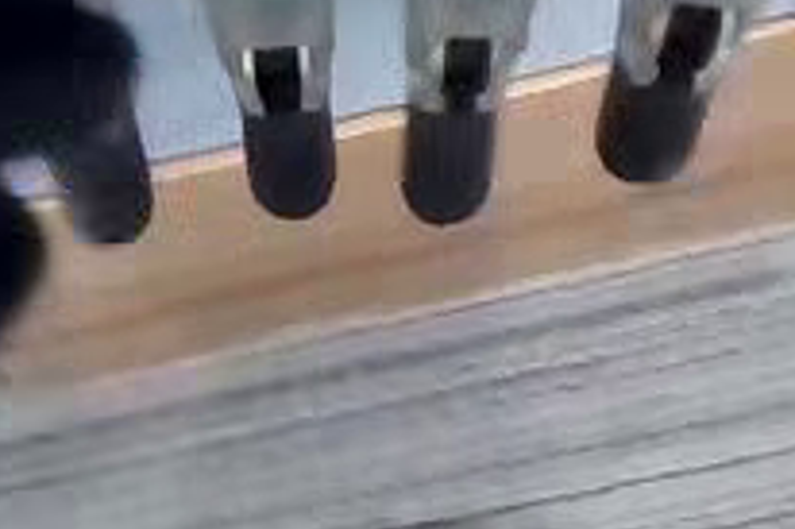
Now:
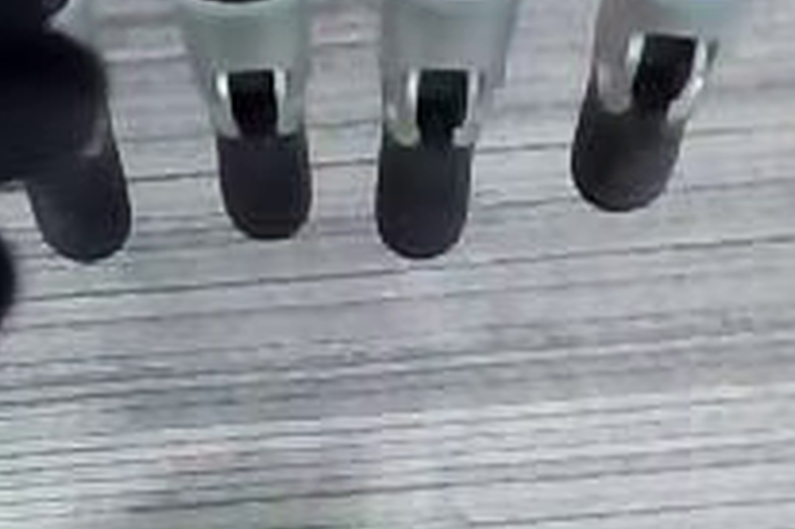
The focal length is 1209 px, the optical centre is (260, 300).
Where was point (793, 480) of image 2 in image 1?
out of view
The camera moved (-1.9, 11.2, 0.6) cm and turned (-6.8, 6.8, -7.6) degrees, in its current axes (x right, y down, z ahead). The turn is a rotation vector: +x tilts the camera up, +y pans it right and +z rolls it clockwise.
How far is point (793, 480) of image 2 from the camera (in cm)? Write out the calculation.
Match in image 1: out of view, so can't triangulate
Depth by eye ≈ 55.8 cm
